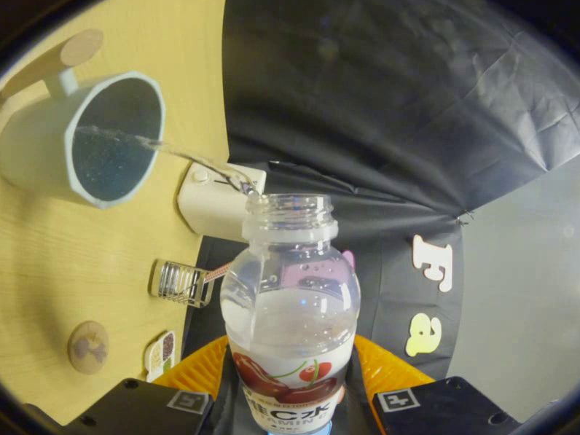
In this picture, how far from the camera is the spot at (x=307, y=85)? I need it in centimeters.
68.4
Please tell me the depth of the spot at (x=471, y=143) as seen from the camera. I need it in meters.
0.715
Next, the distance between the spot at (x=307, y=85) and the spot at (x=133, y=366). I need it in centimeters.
97.2
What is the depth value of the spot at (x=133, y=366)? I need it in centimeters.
28.2
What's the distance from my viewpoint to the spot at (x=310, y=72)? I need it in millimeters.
626
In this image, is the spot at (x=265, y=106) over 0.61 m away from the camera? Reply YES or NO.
YES.
